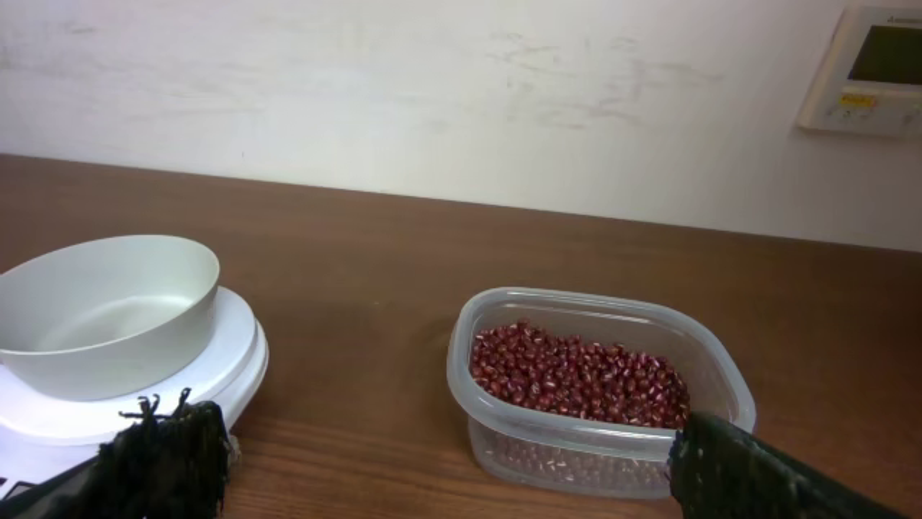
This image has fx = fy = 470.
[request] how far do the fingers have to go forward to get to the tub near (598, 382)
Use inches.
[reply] around 6.2 inches
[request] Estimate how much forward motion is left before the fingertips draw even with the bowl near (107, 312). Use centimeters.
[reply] around 19.3 centimeters
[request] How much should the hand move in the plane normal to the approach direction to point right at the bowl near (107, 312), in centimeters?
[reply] left by 23.5 centimeters, down by 8.9 centimeters
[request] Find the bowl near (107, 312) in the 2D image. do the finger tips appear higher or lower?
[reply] lower
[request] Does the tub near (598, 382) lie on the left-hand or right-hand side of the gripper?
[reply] right
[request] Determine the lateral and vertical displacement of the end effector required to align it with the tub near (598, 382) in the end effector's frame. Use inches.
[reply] right by 3.4 inches, down by 4.6 inches
